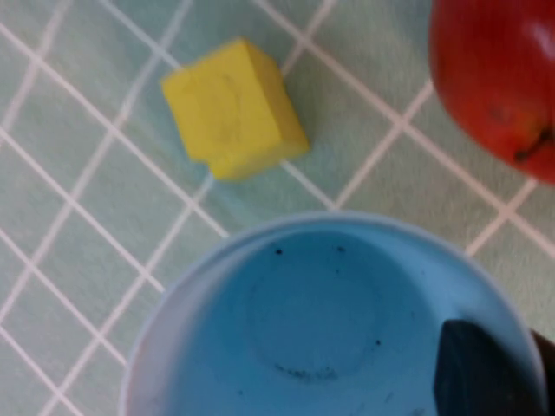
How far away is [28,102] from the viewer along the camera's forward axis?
269 mm

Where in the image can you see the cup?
(321, 321)

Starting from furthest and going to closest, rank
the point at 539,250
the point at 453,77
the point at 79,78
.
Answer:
1. the point at 79,78
2. the point at 539,250
3. the point at 453,77

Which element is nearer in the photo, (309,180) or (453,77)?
(453,77)

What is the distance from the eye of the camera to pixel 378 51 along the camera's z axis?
21.6 cm

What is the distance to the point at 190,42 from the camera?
24.0cm

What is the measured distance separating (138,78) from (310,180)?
0.096 metres

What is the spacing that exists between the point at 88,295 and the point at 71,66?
0.116 metres

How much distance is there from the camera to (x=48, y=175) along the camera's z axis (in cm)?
27.1

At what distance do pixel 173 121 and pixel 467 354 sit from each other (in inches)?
7.33

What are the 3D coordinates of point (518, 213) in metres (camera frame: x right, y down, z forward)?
(0.097, 0.000, 0.208)

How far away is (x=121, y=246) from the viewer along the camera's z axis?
26.4 centimetres

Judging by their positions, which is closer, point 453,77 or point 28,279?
point 453,77

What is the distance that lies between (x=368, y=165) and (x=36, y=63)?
0.173m

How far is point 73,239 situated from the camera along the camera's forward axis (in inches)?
10.71

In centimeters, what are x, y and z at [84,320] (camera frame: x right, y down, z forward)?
(-9.7, 5.6, 27.6)

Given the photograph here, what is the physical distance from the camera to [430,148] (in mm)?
215

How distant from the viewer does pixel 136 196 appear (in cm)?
25.8
